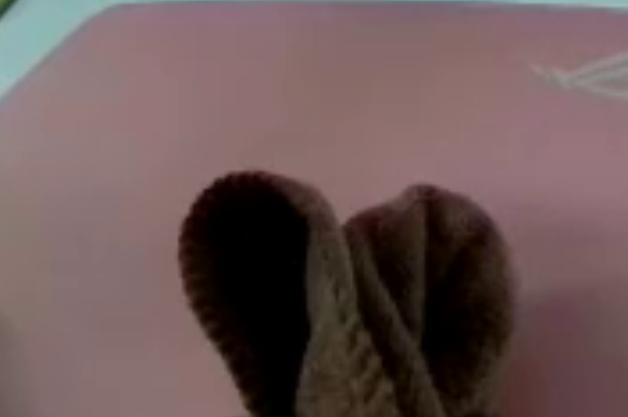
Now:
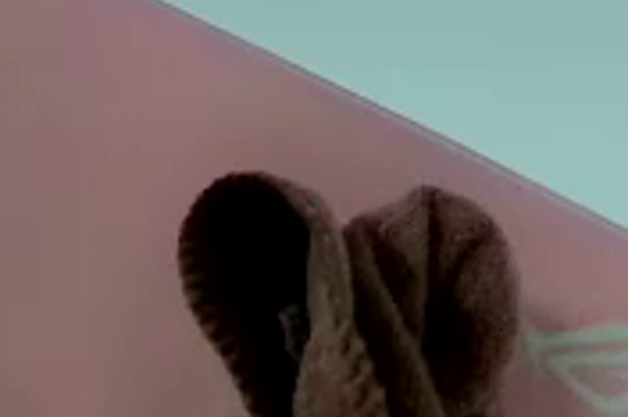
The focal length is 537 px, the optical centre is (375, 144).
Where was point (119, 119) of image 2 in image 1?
[239, 65]
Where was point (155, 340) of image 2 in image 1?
[308, 157]
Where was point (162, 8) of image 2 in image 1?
[243, 4]
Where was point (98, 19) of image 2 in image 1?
[198, 24]
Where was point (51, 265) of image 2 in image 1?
[220, 149]
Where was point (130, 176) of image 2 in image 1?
[259, 88]
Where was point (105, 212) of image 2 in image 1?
[248, 110]
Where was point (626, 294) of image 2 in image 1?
out of view
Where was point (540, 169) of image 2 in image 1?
out of view
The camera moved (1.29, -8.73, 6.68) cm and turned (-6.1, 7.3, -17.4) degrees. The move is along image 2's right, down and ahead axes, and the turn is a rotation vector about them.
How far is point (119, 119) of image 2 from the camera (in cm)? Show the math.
Match in image 1: (239, 65)
Lens distortion: too large to triangulate
Estimated depth ≈ 19.9 cm
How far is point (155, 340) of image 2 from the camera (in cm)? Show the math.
Match in image 1: (308, 157)
Lens distortion: too large to triangulate
Estimated depth ≈ 14.6 cm
